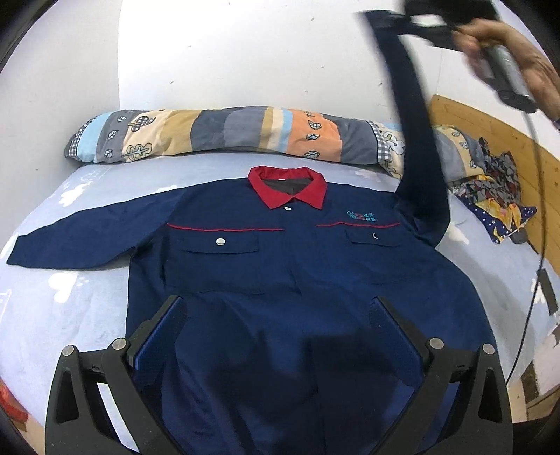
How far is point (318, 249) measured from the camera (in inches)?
13.36

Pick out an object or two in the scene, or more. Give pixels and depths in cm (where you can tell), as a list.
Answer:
- navy work jacket (280,280): 28.9 cm
- black cable (544,217)
- long patchwork pillow (238,135): 60.2 cm
- red collar (288,191): 46.6 cm
- wooden headboard (508,140)
- pale blue bed (70,298)

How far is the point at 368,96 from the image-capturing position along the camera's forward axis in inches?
38.48

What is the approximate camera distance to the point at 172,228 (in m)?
0.337

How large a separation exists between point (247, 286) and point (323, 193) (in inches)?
11.29

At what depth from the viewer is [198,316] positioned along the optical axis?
0.696 ft

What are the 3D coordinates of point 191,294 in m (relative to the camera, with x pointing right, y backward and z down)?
(-0.106, -0.237, 0.071)

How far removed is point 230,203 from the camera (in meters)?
0.419

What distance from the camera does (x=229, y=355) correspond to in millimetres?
193

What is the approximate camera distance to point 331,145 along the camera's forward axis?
2.039ft

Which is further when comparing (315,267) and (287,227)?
(287,227)

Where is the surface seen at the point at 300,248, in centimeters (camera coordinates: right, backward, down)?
(3.0, -33.8, 2.0)

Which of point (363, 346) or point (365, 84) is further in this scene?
point (365, 84)

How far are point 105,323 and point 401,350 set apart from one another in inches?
12.87

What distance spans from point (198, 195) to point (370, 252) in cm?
35.1

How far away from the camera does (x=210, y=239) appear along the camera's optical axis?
0.334 metres

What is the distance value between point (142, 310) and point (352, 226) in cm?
35.9

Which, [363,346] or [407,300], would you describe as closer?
[363,346]
